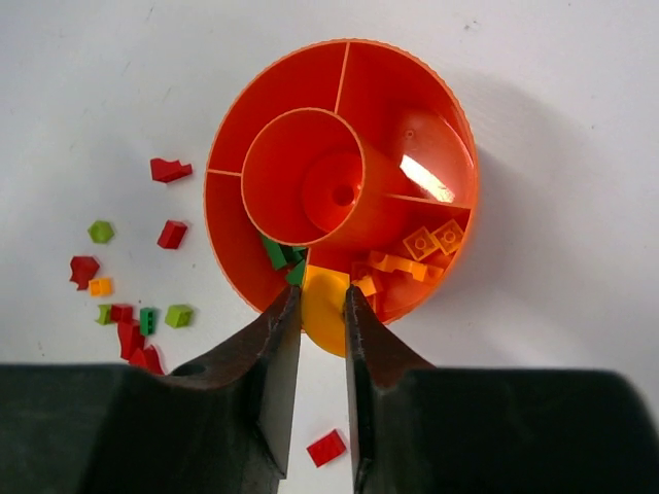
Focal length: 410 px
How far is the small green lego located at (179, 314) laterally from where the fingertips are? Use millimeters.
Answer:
left: 127 millimeters
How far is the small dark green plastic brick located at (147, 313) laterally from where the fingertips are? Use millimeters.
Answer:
left: 163 millimeters
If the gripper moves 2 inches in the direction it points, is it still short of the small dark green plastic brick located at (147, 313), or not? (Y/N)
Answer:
Y
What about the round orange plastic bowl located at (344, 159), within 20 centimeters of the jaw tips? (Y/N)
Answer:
Y
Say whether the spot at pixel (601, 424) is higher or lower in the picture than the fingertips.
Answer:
lower
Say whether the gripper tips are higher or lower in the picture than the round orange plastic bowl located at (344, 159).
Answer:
lower
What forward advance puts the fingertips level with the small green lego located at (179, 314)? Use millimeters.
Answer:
~88 millimeters
